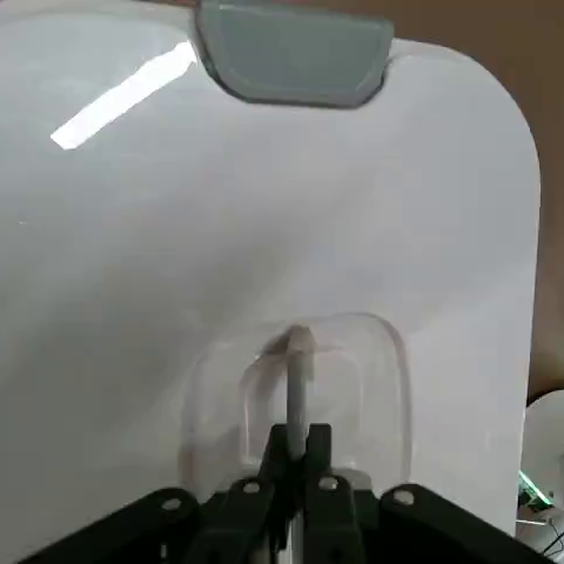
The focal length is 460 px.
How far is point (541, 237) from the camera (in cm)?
45.1
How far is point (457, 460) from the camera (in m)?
0.202
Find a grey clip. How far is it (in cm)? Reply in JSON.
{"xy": [276, 53], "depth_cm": 14.2}
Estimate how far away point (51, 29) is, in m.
0.119
